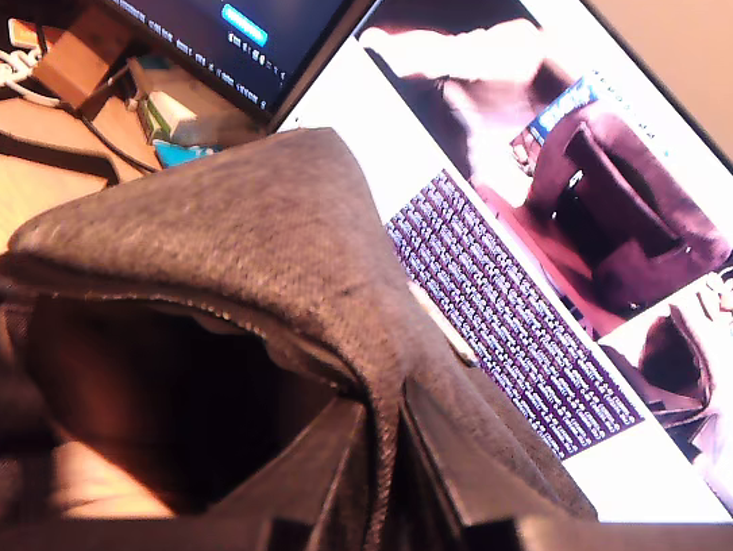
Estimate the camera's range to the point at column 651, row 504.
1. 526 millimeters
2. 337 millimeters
1. 526 millimeters
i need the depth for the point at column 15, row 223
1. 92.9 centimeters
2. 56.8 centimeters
2. 56.8 centimeters
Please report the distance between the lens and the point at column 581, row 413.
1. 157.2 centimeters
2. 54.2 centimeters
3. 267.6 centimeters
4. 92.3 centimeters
2. 54.2 centimeters
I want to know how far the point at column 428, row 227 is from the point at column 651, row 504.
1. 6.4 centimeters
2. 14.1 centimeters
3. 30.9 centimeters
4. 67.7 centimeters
3. 30.9 centimeters
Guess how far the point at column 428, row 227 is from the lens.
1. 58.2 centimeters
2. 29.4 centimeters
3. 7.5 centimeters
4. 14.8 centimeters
1. 58.2 centimeters
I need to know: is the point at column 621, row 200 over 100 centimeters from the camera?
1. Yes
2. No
2. No
